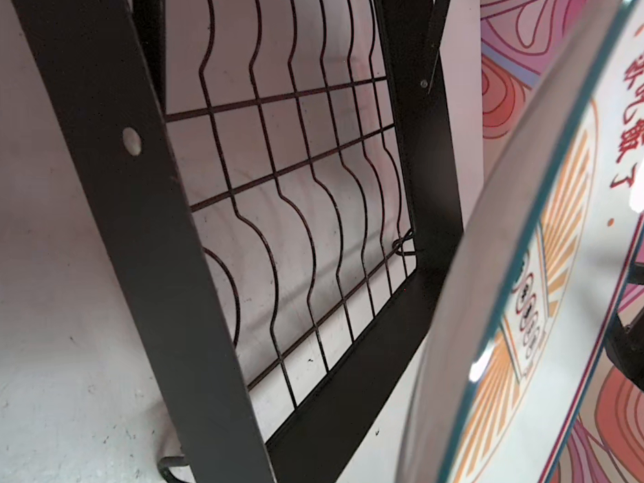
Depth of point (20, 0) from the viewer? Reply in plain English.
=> About 6.5 inches from the camera.
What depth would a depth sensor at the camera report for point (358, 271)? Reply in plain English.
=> It's roughly 14.2 inches from the lens.
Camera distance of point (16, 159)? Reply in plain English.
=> 7.3 inches, roughly.
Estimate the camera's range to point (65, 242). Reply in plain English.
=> Around 7.8 inches.
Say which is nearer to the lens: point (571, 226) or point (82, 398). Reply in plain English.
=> Point (571, 226), it seems.
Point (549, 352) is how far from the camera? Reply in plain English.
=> Roughly 6.0 inches.
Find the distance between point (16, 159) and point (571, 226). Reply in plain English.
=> It's about 7.6 inches.
